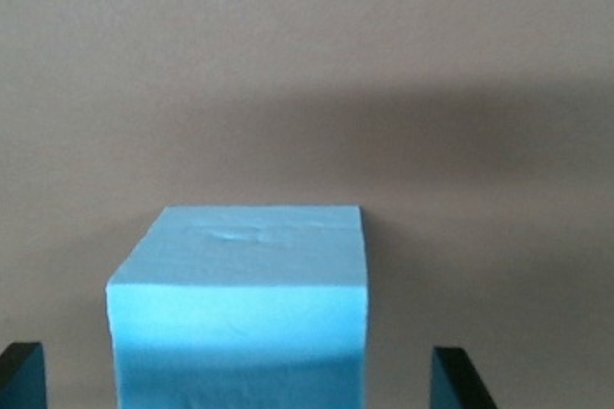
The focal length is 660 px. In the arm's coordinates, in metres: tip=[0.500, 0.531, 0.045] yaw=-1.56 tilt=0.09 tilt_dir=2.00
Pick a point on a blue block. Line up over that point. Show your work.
Blue block: pixel (245, 392)
Spot straight below the gripper: (244, 360)
Gap right in the image ≈ 0.002 m
Gap up in the image ≈ -0.001 m
Image right, in the arm's axes = (cos(yaw), sin(yaw)) = (cos(-1.56), sin(-1.56)) = (0.011, -1.000)
Image up, in the arm's axes = (-sin(yaw), cos(yaw)) = (1.000, 0.011)
Move = gap right · image right + gap up · image up = 0.002 · (0.011, -1.000) + (-0.001) · (1.000, 0.011) = (-0.001, -0.002) m
Goal = tip + move = (0.500, 0.531) + (-0.001, -0.002) = (0.499, 0.529) m
Distance to move = √((-0.001)² + (-0.002)²) = 0.002 m
Lined up to begin with (within 0.02 m)? 0.002 < 0.02, so yes
